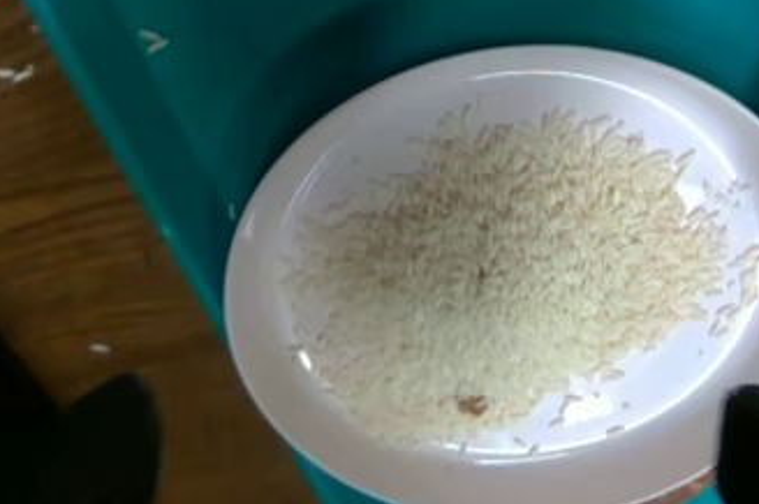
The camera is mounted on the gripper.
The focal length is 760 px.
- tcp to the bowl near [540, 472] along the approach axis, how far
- About 0.129 meters.
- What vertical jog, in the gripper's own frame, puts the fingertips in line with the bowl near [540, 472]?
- Down 0.163 meters.
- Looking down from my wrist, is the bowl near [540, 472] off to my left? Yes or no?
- No.
